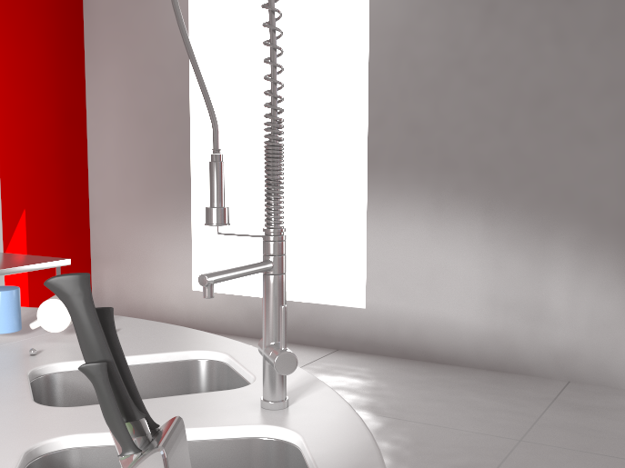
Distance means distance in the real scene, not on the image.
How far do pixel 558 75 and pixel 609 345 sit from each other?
5.07 ft

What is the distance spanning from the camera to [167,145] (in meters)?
5.91

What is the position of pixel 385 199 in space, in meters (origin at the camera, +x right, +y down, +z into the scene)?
(0.46, -0.22, 5.12)

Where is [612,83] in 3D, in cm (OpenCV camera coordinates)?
(163, -82, 441)

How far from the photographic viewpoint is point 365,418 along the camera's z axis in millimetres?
3992

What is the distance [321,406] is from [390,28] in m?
3.96

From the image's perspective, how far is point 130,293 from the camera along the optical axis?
6.22 m

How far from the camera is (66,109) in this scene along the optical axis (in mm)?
6090

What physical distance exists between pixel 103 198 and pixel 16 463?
531 centimetres

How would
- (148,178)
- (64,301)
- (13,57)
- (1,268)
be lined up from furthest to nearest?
(148,178) → (13,57) → (1,268) → (64,301)

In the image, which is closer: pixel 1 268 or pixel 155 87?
pixel 1 268

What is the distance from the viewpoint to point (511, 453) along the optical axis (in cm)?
353

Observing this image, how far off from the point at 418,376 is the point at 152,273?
2.34 m

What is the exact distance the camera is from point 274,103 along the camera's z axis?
52.7 inches

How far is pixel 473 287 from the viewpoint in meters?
4.89

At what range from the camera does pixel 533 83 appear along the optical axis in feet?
15.1

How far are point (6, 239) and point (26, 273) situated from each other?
0.31 m

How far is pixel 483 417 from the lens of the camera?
4.02 meters

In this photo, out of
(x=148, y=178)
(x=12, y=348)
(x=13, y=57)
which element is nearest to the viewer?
(x=12, y=348)

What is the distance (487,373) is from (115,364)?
14.1 ft

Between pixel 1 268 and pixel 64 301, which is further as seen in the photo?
pixel 1 268

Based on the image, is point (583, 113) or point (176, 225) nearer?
point (583, 113)

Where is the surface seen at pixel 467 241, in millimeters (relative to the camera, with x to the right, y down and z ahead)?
(935, 45, 4884)
